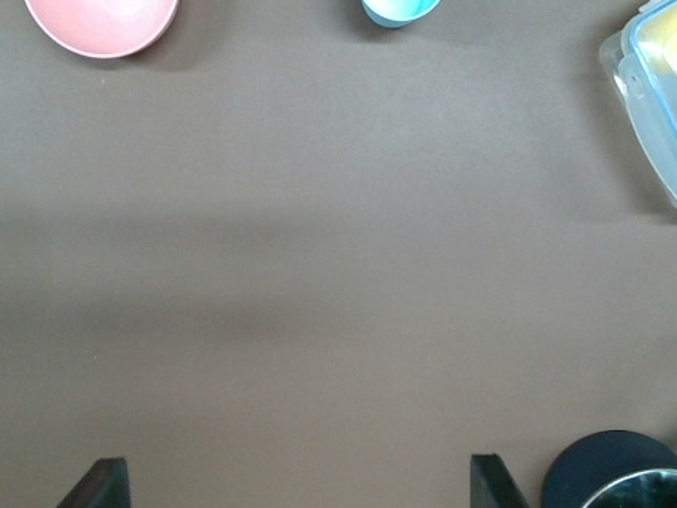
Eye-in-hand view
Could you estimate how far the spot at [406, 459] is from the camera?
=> That's 61.7 centimetres.
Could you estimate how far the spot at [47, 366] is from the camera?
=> That's 59.8 centimetres.
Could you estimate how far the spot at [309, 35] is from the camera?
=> That's 54.5 centimetres.
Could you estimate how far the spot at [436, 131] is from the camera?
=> That's 56.0 centimetres.
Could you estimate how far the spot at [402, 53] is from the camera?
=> That's 54.8 centimetres.
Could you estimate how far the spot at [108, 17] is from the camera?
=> That's 53.3 centimetres.
